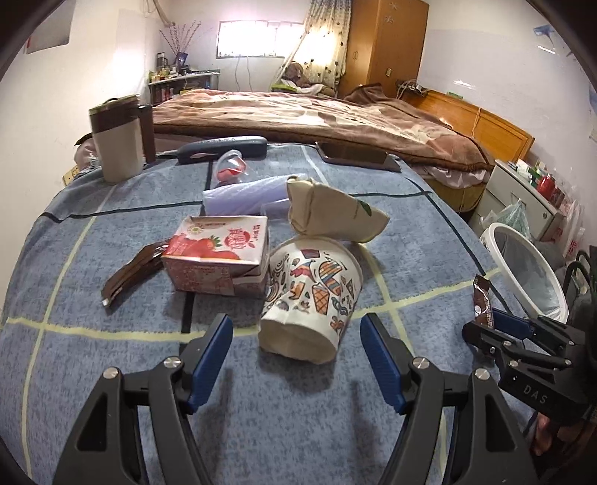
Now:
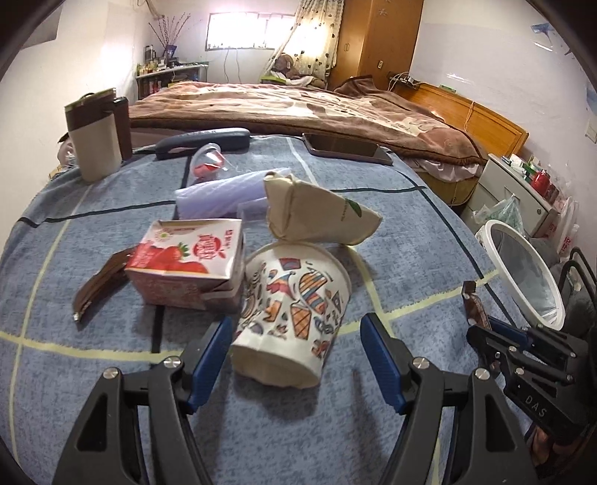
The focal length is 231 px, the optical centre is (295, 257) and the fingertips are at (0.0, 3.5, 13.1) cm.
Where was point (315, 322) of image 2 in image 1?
[332, 301]
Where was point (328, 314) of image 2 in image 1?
[343, 297]
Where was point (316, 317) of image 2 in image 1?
[333, 297]
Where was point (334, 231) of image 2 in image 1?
[347, 228]
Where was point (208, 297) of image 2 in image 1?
[238, 281]
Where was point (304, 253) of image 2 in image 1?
[322, 246]
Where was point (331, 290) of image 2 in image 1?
[346, 277]
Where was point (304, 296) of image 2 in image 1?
[323, 280]
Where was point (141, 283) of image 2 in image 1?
[176, 270]
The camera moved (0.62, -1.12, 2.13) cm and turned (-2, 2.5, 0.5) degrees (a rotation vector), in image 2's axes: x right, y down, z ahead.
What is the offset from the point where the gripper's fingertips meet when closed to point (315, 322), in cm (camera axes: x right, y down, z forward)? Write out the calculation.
In image 1: (332, 301)
Lens distortion: small
With the camera's turn undone = (332, 301) rotated by (2, -2.5, -0.5) degrees = (322, 292)
Disparity in y = 292 - 322 = -30 px
Pixels from centre = 292 - 257 = 35 px
Depth = (focal length * move down - pixels from centre * move ahead) / disparity = (231 * (-1.12) - 35 * 2.13) / (-30) = (-258.72 - 74.55) / (-30) = -333.27 / (-30) = 11.1 cm
Right of the camera = (x - centre x) * depth / focal length = (315 - 295) * 11.1 / 231 = 1.0 cm
Down from the camera = (y - centre y) * depth / focal length = (322 - 257) * 11.1 / 231 = 3.1 cm
From the fingertips = (right, down, depth) - fingertips = (1.0, 3.1, 11.1) - (0.0, 3.5, 13.1) = (1.0, -0.4, -2.0) cm
Between the fingers? yes
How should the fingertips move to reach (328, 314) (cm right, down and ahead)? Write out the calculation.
In image 1: (343, 297)
Lens distortion: small
With the camera's turn undone = (343, 297) rotated by (2, -2.5, -0.5) degrees = (333, 288)
Disparity in y = 288 - 314 = -26 px
Pixels from centre = 288 - 257 = 31 px
Depth = (focal length * move down - pixels from centre * move ahead) / disparity = (231 * (-1.12) - 31 * 2.13) / (-26) = (-258.72 - 66.03) / (-26) = -324.75 / (-26) = 12.5 cm
Right of the camera = (x - centre x) * depth / focal length = (328 - 295) * 12.5 / 231 = 1.8 cm
Down from the camera = (y - centre y) * depth / focal length = (314 - 257) * 12.5 / 231 = 3.1 cm
From the fingertips = (right, down, depth) - fingertips = (1.8, 3.1, 12.5) - (0.0, 3.5, 13.1) = (1.8, -0.4, -0.6) cm
Between the fingers? yes
